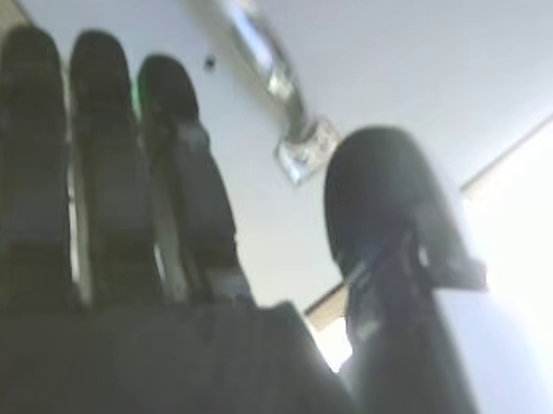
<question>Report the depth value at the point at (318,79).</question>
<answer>Its depth is about 25 centimeters.</answer>
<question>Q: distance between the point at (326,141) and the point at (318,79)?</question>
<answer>That's roughly 3 centimeters.</answer>
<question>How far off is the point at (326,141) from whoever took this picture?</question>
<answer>The point at (326,141) sits about 25 centimeters away.</answer>
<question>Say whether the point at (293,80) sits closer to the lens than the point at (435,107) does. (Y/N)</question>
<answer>Y</answer>
